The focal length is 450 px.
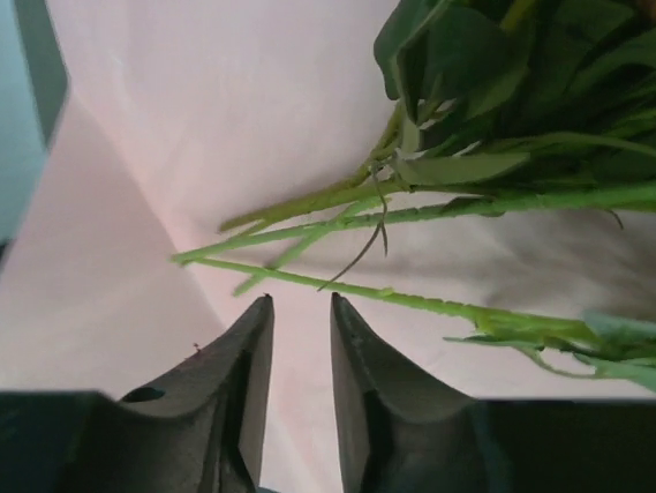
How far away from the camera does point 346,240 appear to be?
23.2 cm

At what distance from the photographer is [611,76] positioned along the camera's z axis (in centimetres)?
9.6

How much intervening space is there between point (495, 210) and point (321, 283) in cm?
14.1

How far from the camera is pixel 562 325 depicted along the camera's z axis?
14.9cm

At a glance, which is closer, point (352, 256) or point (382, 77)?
point (382, 77)

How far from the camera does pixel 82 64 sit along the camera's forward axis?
0.320m

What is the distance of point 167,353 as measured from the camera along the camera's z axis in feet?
1.189

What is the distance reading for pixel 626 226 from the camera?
146 mm

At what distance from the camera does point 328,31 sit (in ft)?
0.585

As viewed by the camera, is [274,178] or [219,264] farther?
[219,264]

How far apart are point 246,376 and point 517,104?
8.9 centimetres

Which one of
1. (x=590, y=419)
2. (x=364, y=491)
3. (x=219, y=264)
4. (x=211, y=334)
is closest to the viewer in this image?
(x=590, y=419)

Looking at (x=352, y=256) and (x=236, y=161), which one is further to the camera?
(x=236, y=161)

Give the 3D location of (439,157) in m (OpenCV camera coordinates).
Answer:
(0.030, -0.024, 0.123)

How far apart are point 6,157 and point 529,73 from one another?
0.539 meters

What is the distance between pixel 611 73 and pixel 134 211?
1.120 ft

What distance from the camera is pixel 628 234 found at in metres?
0.147

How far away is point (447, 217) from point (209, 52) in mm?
146

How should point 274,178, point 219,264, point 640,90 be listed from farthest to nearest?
point 219,264
point 274,178
point 640,90

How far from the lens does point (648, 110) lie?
0.315 ft

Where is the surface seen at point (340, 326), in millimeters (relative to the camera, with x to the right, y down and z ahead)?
(3, 21, 117)

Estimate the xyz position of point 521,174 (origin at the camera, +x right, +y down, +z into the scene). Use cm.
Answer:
(5.2, -1.9, 12.2)

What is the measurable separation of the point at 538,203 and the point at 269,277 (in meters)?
0.205
